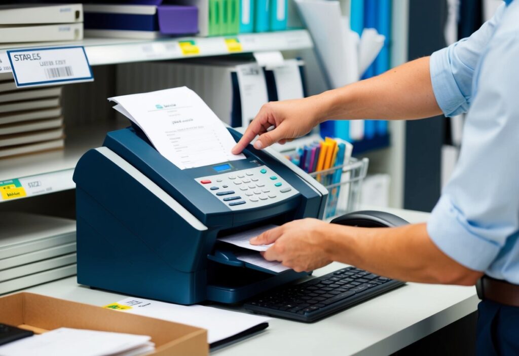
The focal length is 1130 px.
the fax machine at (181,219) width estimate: 0.39 m
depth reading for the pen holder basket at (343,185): 2.34 m
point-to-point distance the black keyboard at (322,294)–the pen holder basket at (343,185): 0.55 m
